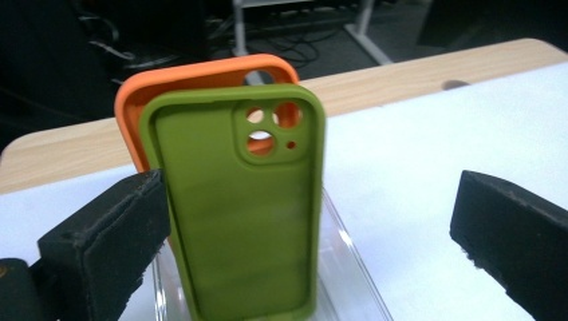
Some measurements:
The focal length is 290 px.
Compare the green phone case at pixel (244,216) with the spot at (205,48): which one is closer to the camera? the green phone case at pixel (244,216)
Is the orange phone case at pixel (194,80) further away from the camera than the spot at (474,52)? no
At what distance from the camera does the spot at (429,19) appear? 141.7cm
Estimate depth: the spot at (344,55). 170.2cm
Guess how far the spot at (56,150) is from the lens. 30.5cm
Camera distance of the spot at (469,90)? 37.0cm
